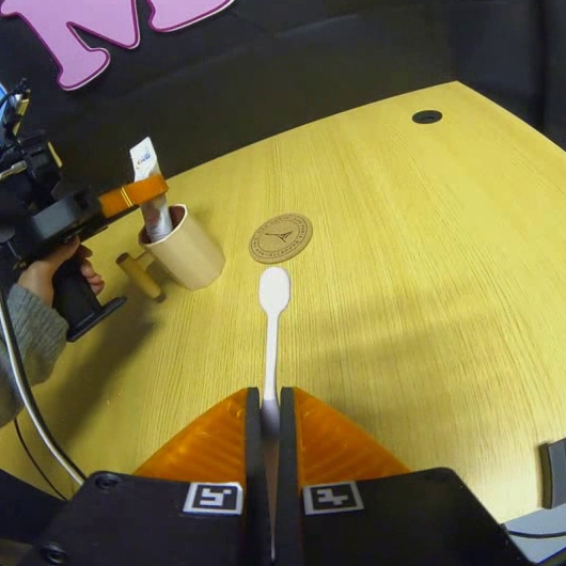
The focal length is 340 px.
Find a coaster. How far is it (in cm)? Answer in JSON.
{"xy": [281, 236], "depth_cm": 45.8}
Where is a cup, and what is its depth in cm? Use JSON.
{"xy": [188, 252], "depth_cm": 42.1}
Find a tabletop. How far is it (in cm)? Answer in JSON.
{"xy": [480, 278], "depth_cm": 27.6}
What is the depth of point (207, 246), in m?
0.440
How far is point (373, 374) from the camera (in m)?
0.264
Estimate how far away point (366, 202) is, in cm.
43.3
